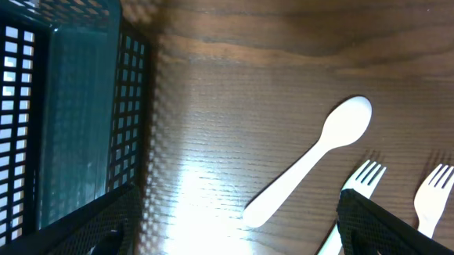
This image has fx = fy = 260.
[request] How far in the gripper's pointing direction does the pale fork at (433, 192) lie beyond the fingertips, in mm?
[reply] 108
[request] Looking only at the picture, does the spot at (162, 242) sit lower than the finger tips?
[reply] Yes
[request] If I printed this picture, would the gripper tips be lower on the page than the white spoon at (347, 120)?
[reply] Yes
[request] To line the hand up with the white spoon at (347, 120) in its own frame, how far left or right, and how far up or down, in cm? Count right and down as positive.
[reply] 10.0, 3.1
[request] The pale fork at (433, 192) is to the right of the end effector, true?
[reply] Yes
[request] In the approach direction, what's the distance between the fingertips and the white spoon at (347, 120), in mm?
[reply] 136
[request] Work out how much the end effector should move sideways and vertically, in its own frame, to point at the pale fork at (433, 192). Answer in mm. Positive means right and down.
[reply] 178, 90
